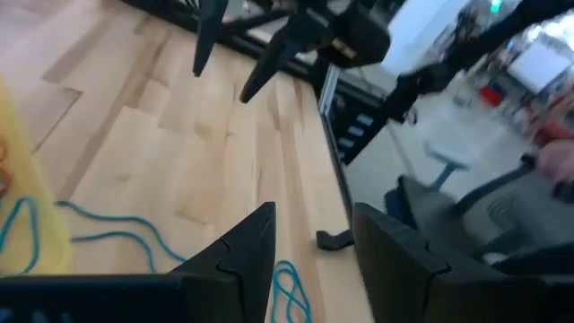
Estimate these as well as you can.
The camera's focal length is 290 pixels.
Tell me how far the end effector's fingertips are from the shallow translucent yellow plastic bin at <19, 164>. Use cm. 24.4 cm
